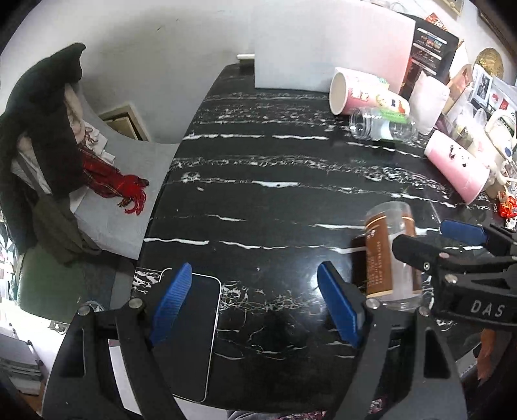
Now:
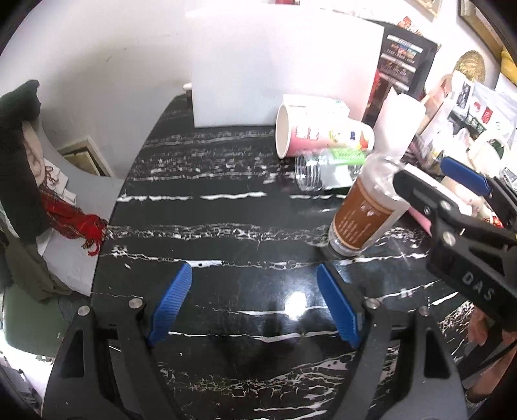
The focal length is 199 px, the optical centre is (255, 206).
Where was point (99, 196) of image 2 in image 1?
[139, 158]
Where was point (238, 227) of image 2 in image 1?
[309, 159]
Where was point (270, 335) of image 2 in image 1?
[343, 247]
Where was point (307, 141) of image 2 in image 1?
[359, 100]
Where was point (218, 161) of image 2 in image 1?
[283, 112]
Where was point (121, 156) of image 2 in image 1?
[165, 122]
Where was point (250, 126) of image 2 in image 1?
[305, 91]
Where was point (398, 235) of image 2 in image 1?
[432, 185]
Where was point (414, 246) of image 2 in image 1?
[445, 196]
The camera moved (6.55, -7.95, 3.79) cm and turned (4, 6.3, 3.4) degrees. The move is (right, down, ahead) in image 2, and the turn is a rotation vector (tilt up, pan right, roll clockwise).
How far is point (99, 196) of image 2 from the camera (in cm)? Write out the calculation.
Same point in image 1: (139, 158)
Lens distortion: too large to triangulate
Estimated depth ≈ 62.1 cm
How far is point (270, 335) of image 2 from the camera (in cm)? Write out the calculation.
Same point in image 1: (343, 247)
Lens distortion: too large to triangulate
Estimated depth ≈ 17.7 cm
